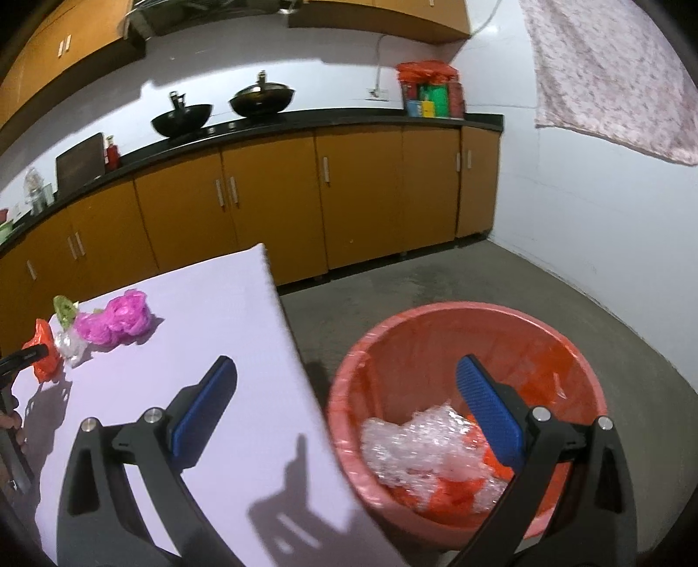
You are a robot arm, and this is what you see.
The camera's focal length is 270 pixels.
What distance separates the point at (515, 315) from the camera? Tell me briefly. About 28.2 centimeters from the camera.
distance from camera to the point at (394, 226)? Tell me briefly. I'd estimate 129.0 centimeters.
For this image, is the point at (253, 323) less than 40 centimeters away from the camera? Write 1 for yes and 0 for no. 1
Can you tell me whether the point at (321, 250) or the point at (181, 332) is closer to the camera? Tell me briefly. The point at (181, 332), I think.
